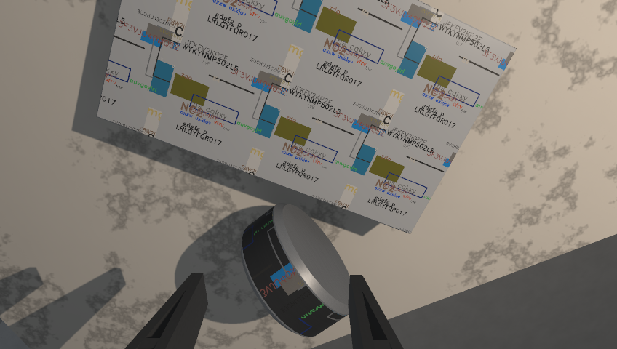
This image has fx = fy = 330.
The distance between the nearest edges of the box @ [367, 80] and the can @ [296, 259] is 13 mm.
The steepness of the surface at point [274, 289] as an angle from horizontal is 24 degrees.
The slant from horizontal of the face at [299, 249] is 89 degrees.
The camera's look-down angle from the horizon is 71 degrees.
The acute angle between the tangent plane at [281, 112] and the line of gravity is 90 degrees.
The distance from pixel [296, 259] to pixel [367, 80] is 110 mm.
